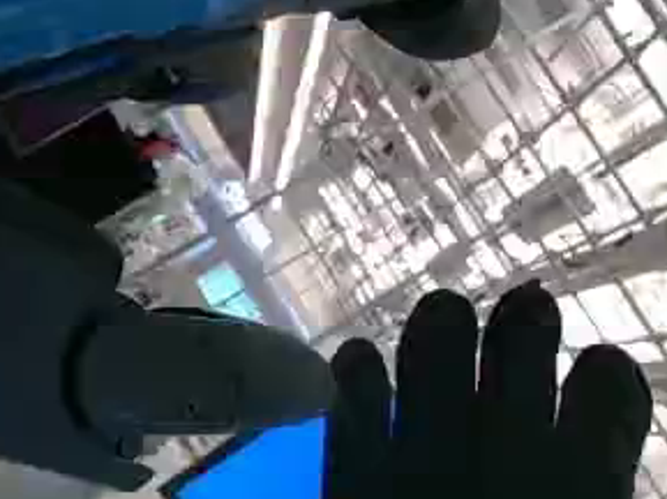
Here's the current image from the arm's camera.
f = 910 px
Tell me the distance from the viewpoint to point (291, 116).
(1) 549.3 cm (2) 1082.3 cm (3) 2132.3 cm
(1)
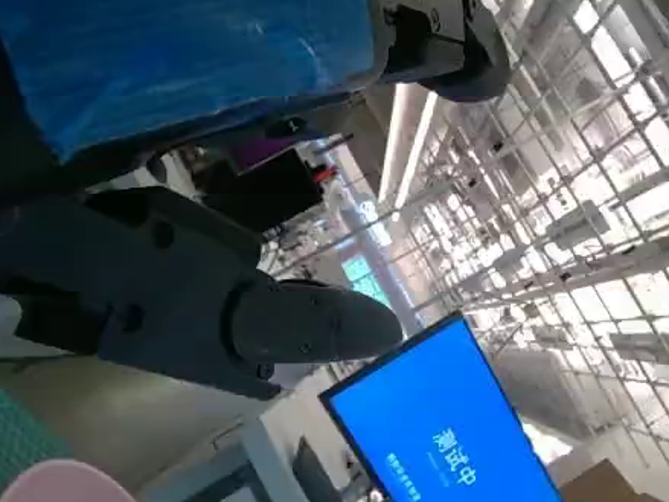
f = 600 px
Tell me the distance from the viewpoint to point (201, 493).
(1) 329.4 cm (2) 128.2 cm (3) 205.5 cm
(2)
